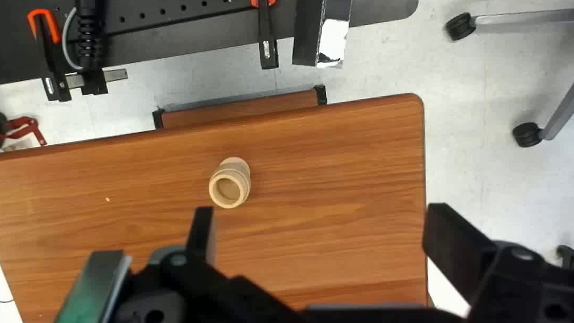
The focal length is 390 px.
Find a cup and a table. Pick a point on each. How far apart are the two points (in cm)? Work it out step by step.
Cup: at (234, 165), depth ≈ 44.3 cm
Table: at (319, 154), depth ≈ 47.1 cm
Difference across the image ≈ 10.2 cm
Depth difference = 47.1 − 44.3 = 2.8 cm
Straight-line distance = √(difference across the image² + depth difference²) = √(10.2² + 2.8²) = 10.6 cm
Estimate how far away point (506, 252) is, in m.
0.119
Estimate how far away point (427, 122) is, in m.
1.150
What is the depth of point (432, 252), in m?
0.155
